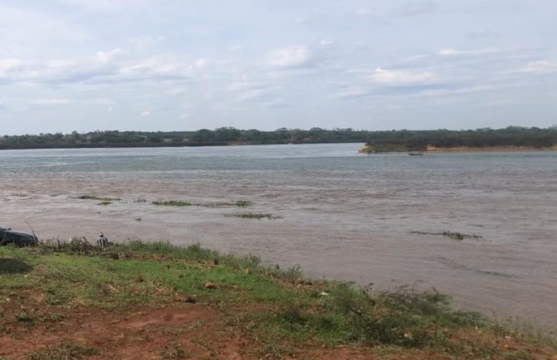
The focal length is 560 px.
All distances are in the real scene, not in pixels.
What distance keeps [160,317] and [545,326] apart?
653 centimetres

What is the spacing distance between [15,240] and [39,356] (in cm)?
892

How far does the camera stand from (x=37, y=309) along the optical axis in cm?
769

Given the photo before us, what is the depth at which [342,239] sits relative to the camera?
748 inches

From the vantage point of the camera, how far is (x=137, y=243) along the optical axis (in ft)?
49.6

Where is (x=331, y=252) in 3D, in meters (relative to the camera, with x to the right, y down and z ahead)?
(1.59, 2.14, 16.67)

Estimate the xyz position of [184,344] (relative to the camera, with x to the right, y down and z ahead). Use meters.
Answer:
(-1.11, 1.95, 6.65)

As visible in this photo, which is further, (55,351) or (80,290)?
(80,290)

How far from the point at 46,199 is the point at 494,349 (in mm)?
32538

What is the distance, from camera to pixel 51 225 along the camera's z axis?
23.1 metres

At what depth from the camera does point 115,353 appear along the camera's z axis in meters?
6.31

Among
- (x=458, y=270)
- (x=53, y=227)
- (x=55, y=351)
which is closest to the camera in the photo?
(x=55, y=351)

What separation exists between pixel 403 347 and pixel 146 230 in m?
15.9

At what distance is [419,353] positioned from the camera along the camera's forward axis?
6.81 meters

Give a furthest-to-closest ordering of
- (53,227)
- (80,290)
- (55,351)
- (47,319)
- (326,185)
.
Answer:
(326,185) > (53,227) > (80,290) > (47,319) > (55,351)

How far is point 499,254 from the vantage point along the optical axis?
16.6 m

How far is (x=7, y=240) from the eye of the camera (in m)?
13.9

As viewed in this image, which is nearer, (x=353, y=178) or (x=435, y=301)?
(x=435, y=301)

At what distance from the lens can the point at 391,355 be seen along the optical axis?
260 inches

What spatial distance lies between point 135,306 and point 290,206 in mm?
21420

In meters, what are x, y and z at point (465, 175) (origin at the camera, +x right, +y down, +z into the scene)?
(17.47, -0.38, 52.53)

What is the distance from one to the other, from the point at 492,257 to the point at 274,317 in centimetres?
1047

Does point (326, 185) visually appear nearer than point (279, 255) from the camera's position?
No
